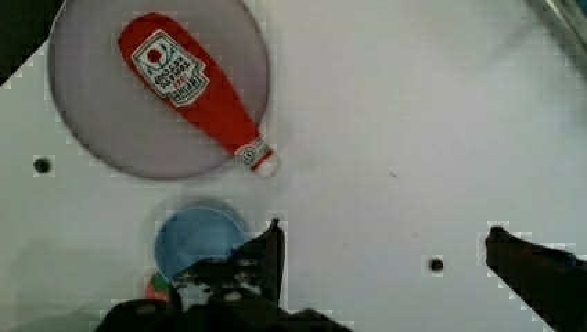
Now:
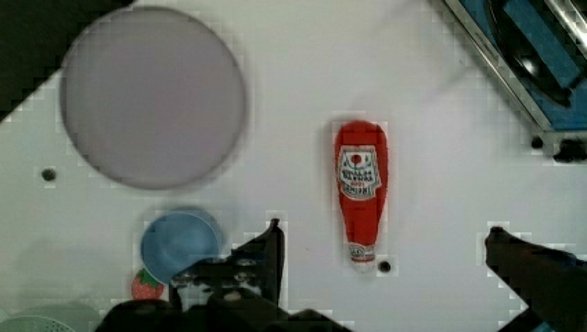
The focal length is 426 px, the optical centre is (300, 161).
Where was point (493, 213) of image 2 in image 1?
hidden
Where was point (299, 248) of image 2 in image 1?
hidden
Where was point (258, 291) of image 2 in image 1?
on the gripper
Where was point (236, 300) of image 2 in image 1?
on the gripper
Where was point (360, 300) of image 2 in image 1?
out of view
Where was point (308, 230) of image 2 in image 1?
hidden
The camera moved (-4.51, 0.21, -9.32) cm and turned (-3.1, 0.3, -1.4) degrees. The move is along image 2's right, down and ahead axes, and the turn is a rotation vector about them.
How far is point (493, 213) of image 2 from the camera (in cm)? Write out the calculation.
Same point in image 1: hidden, so can't triangulate
Depth by eye ~ 52.7 cm
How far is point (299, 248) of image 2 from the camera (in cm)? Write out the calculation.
Same point in image 1: hidden, so can't triangulate
Depth by eye ~ 52.9 cm
